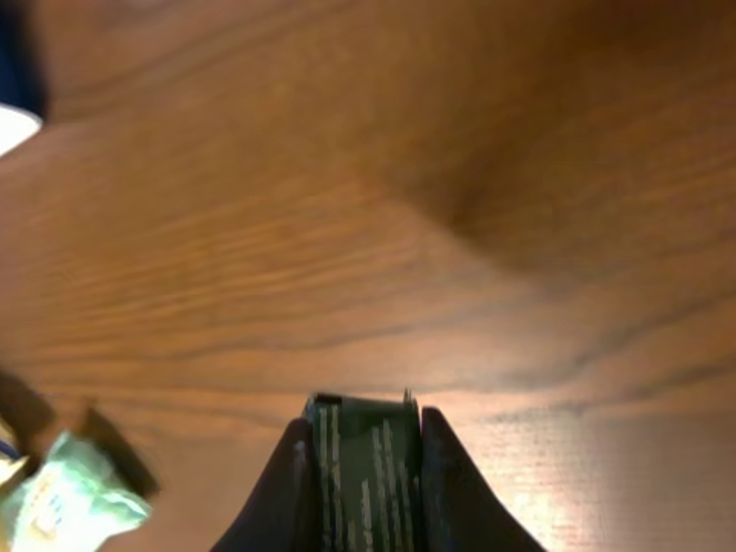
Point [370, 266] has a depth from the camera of 23.1 cm.
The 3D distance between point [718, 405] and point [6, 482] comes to 43.3 cm.
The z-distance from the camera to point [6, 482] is 34.6 cm.
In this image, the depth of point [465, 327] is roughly 22.0 cm.
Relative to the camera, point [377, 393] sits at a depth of 24.2 cm.
